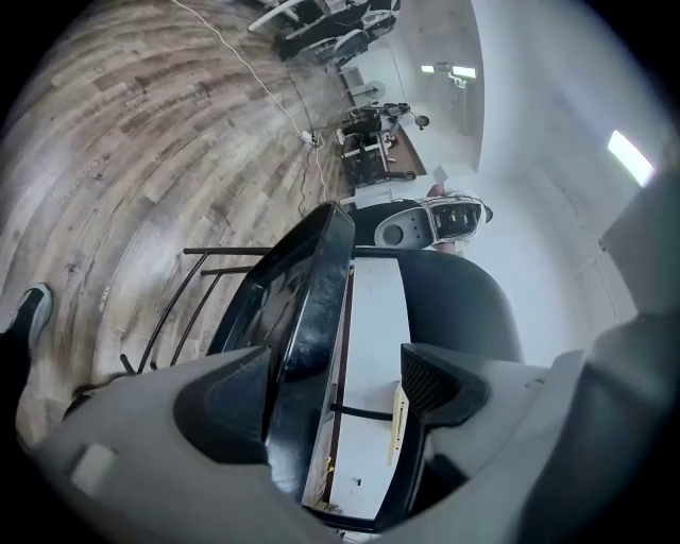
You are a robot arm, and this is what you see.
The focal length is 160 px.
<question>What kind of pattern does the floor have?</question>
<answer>Wood-grain planks</answer>
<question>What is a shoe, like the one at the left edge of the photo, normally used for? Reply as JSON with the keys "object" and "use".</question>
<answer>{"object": "shoe", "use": "covering and protecting a foot"}</answer>
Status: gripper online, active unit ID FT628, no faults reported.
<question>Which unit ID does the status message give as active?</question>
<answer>The active unit ID is FT628.</answer>
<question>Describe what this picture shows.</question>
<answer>A sideways fisheye view of a room with wood-look flooring and white walls shows a gripper's jaws near a black chair, with other equipment and cables in the background.</answer>
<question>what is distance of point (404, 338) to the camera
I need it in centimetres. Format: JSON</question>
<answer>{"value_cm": 166}</answer>
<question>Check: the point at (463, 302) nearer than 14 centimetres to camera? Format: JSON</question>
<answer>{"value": false}</answer>
